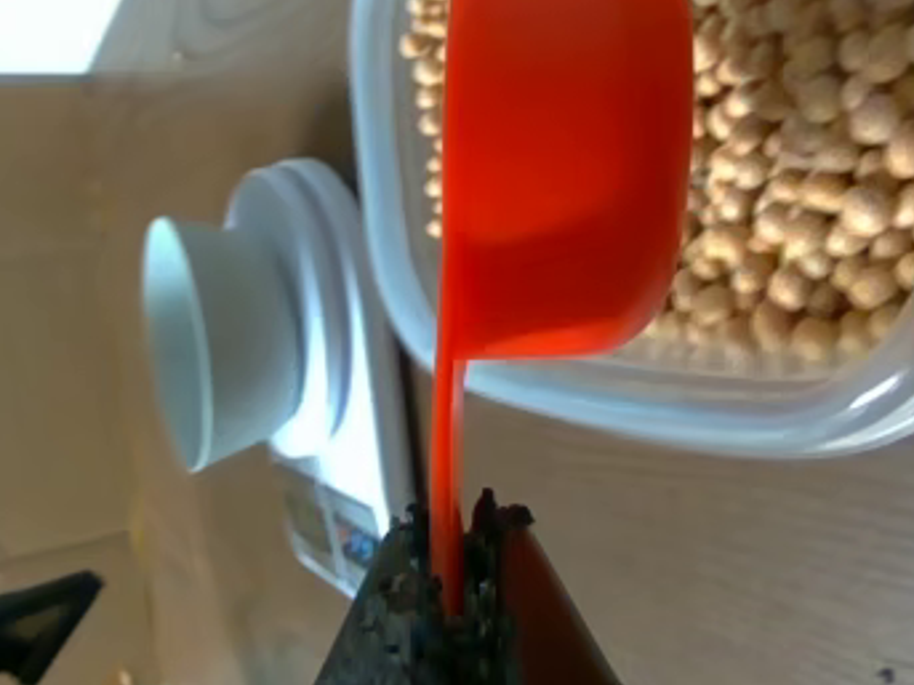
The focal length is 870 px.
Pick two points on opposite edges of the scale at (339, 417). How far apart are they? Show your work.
True size ≈ 20.7 cm
Edge pixels: (229, 205), (338, 587)
Size in pixels = √((338 − 229)² + (587 − 205)²) = 397 px
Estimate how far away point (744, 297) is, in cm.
14.9
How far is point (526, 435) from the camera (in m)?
0.31
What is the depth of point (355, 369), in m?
0.38
